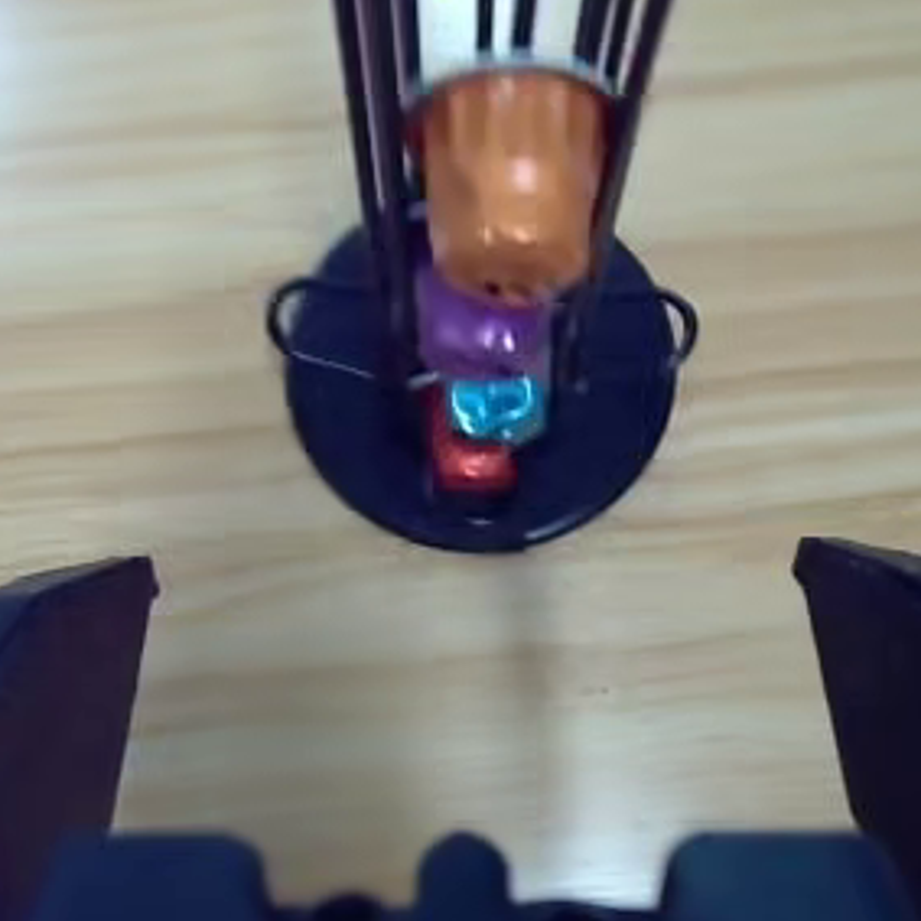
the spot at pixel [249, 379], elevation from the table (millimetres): 0
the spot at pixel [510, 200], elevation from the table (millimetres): 133
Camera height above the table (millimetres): 257
